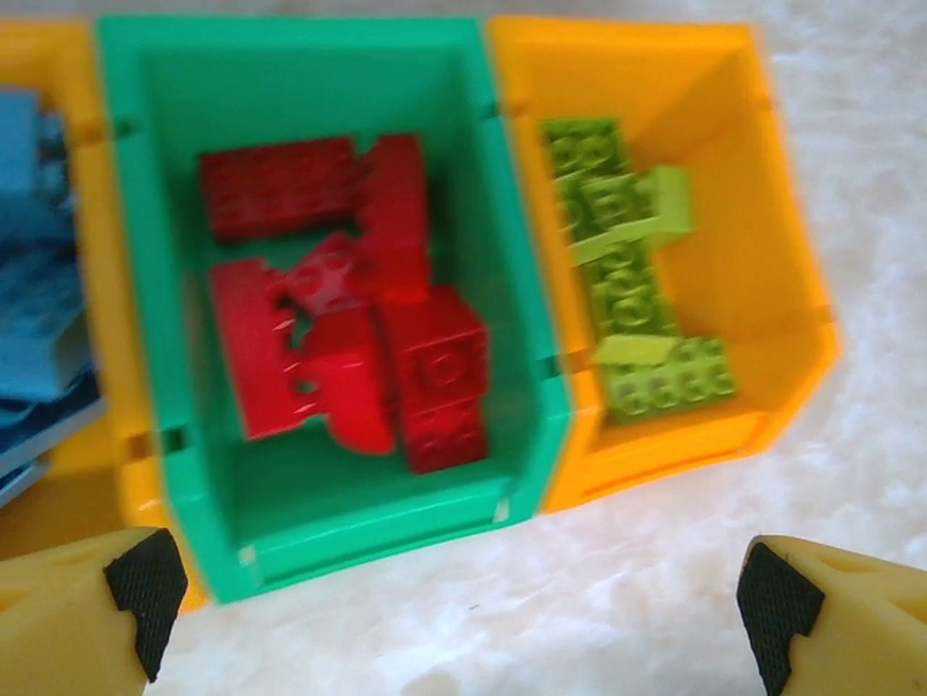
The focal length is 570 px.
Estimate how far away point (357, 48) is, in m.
0.18
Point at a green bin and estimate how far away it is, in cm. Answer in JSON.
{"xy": [291, 65], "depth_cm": 18.4}
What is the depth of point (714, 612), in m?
0.28
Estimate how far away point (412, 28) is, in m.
0.19
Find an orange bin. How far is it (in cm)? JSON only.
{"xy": [761, 218], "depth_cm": 23.6}
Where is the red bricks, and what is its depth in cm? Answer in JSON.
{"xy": [349, 305], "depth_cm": 22.3}
